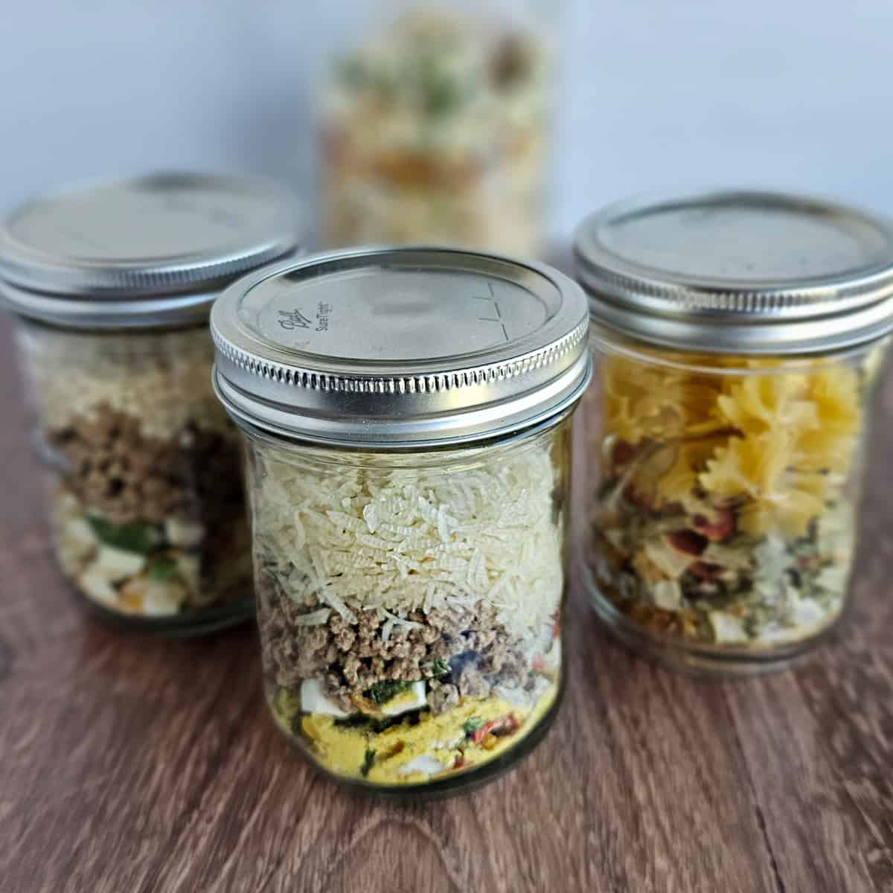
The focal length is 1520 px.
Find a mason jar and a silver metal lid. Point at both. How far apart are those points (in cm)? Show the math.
Mason jar: pixel (408, 503), depth ≈ 36.8 cm
Silver metal lid: pixel (401, 347), depth ≈ 36.8 cm
Difference across the image ≈ 3.8 cm
Depth difference = 36.8 - 36.8 = 0.0 cm
Distance = √(difference across the image² + depth difference²) = √(3.8² + 0.0²) = 3.8 cm
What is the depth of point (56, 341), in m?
0.441
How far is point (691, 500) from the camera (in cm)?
42.6
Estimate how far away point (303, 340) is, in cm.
37.3
